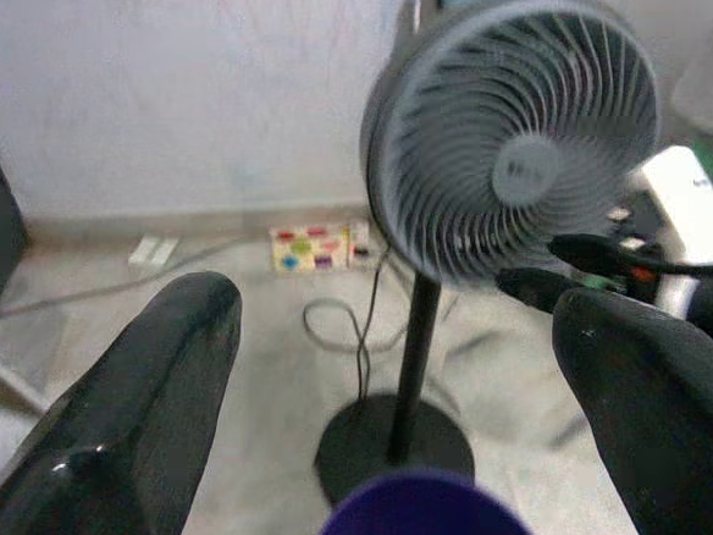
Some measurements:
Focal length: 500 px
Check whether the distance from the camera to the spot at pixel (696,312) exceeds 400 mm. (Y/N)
N.
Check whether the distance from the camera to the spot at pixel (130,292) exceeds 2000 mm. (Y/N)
N.
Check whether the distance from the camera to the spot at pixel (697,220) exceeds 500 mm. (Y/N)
N.
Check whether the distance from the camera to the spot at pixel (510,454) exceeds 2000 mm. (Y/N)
N.
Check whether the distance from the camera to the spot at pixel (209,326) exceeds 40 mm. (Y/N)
Y.
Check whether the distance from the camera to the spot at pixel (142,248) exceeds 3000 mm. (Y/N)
N.
